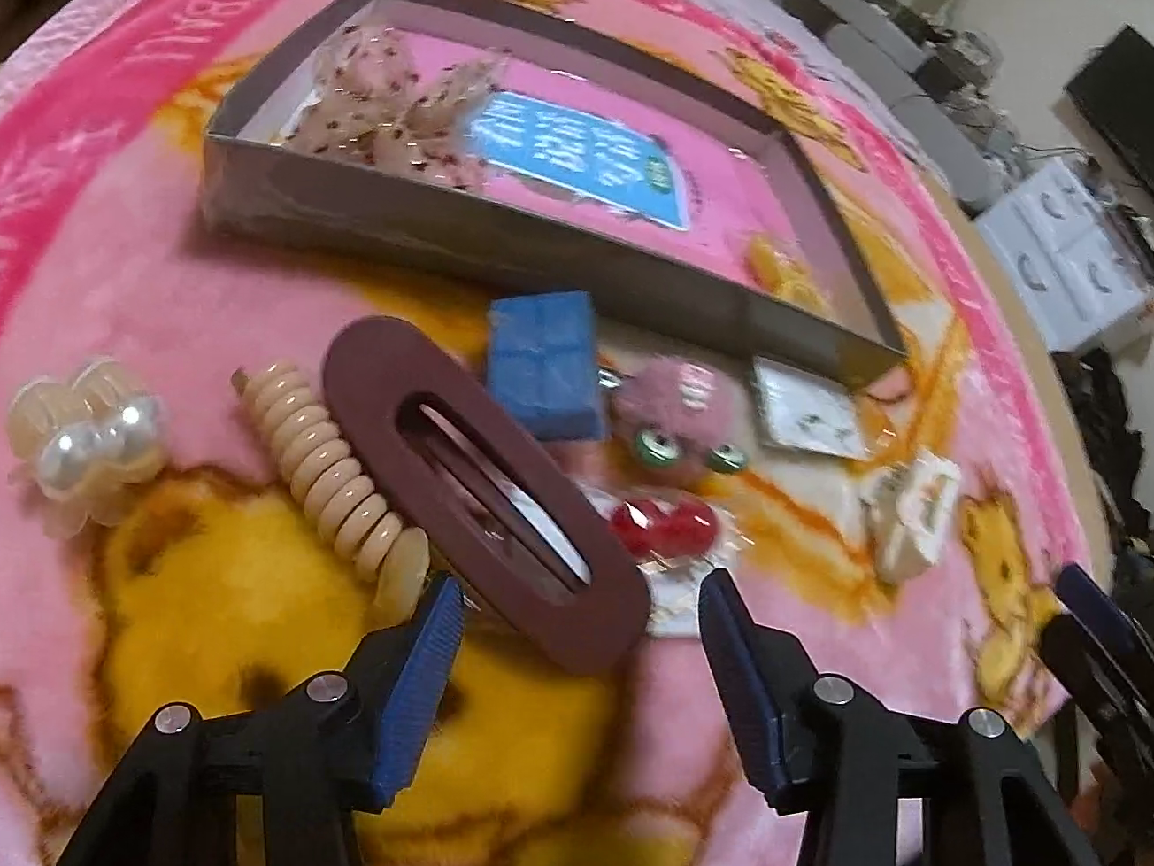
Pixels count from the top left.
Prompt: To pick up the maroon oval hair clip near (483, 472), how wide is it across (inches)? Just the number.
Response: 1.3

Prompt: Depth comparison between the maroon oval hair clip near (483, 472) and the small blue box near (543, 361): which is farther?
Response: small blue box

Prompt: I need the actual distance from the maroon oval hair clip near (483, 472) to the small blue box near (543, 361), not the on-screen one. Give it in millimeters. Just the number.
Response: 39

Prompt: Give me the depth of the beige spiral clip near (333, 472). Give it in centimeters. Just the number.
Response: 11.5

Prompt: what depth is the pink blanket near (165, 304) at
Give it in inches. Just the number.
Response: 5.0

